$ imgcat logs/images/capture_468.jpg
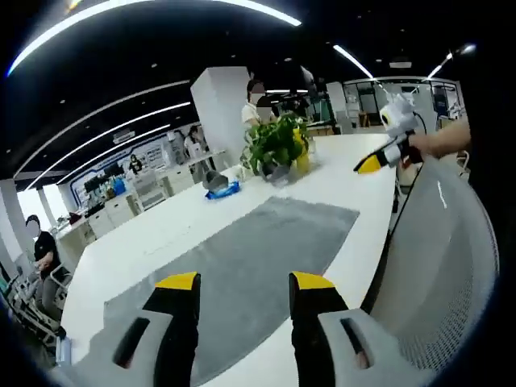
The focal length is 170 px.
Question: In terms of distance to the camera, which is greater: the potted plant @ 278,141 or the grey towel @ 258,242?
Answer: the potted plant

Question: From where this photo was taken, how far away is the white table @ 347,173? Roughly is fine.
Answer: 26 inches

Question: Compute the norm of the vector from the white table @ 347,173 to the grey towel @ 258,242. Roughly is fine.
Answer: 20 inches

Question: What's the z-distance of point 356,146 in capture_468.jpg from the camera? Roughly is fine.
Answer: 40 inches

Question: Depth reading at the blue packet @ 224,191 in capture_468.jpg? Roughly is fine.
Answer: 32 inches

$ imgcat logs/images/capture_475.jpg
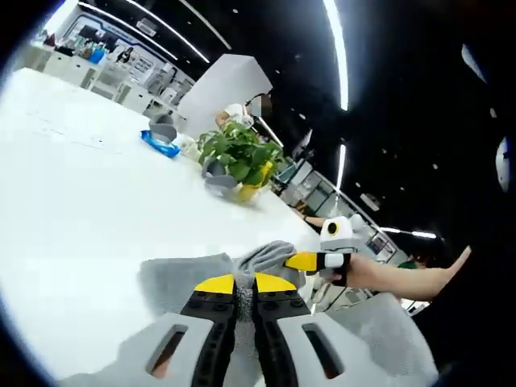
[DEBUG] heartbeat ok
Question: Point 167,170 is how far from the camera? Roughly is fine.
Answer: 19 inches

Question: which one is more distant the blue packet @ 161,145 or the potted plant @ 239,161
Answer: the potted plant

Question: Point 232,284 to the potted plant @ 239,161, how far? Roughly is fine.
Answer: 24 inches

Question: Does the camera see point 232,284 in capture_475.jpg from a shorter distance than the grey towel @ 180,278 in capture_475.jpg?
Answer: yes

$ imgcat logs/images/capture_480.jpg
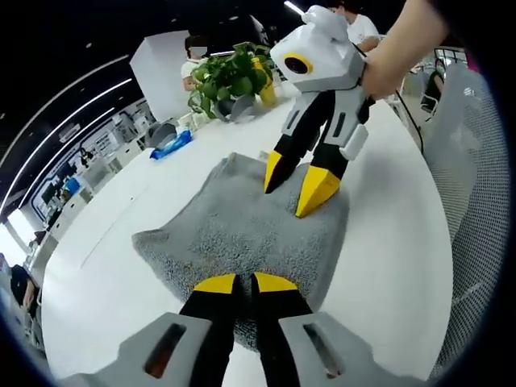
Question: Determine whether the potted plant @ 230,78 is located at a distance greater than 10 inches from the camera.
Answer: yes

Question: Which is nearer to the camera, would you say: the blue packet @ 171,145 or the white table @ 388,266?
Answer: the white table

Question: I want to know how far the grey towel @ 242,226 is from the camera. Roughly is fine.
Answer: 6 inches

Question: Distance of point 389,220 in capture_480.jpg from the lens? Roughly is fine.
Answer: 5 inches

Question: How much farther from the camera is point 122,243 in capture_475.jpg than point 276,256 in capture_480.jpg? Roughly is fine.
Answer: 2 inches

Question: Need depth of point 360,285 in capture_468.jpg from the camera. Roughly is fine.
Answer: 9 inches

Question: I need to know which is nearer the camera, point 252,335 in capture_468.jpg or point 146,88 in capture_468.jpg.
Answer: point 252,335 in capture_468.jpg

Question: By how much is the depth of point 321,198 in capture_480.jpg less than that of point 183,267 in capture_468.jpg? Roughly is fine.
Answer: 10 inches

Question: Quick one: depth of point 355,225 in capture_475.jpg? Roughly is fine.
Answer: 11 inches

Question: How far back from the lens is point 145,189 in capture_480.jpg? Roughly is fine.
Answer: 15 inches

